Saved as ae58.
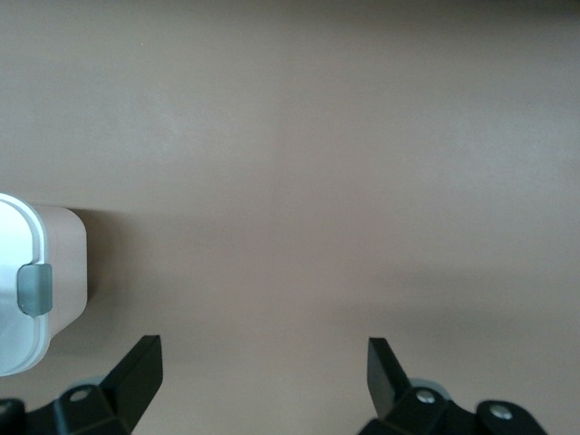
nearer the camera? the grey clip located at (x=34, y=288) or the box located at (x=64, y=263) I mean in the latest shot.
grey clip
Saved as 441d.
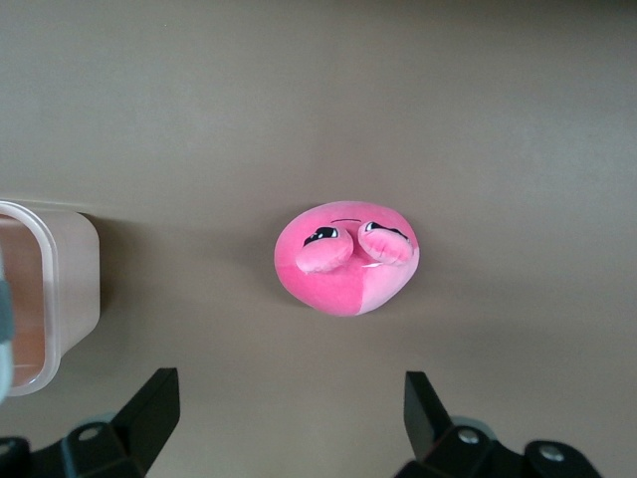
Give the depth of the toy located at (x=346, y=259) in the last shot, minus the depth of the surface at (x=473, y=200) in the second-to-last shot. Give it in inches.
-7.2
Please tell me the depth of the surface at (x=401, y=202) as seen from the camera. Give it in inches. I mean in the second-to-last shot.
22.6
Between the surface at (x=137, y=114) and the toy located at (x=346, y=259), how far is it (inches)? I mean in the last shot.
15.1
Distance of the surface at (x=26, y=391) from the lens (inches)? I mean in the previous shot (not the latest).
24.4
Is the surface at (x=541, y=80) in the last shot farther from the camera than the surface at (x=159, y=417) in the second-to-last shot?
no
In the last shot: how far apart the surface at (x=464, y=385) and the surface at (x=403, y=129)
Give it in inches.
15.9
